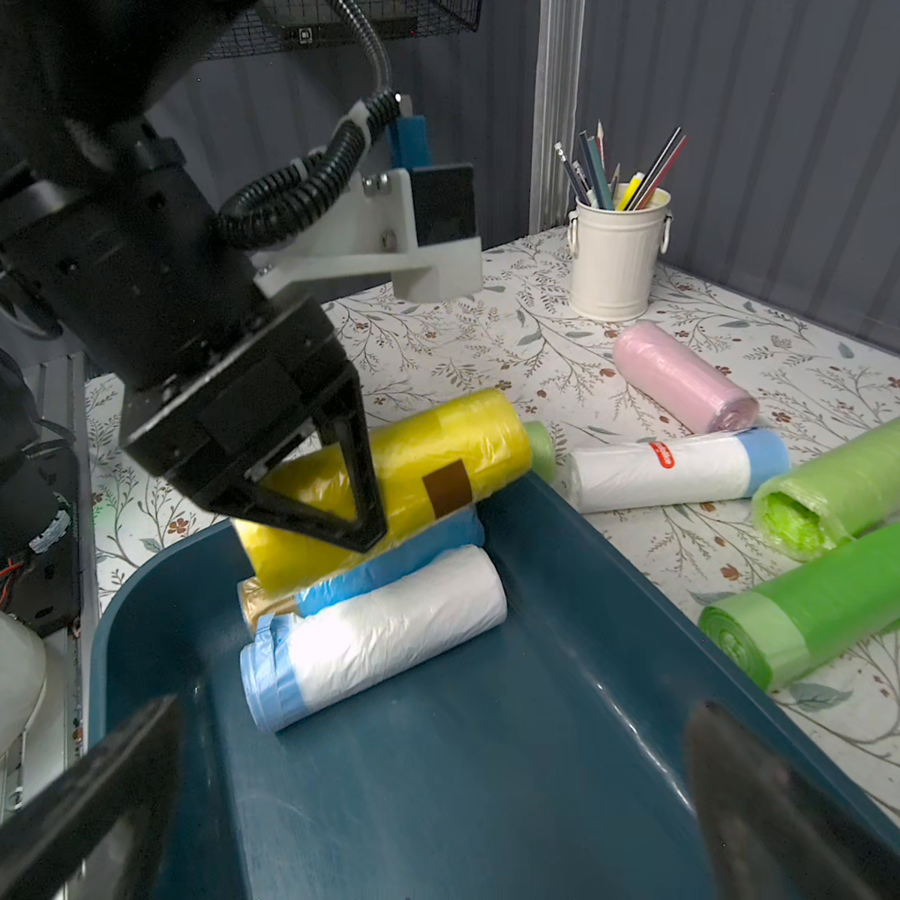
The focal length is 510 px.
**If a pointer moved straight across the picture from left to right, would it pass the white roll @ [312, 661] before the yellow roll @ [452, 454]?**
Yes.

**Is the x-value of the yellow roll @ [452, 454] larger than that of the white roll @ [312, 661] in the image?**
Yes.

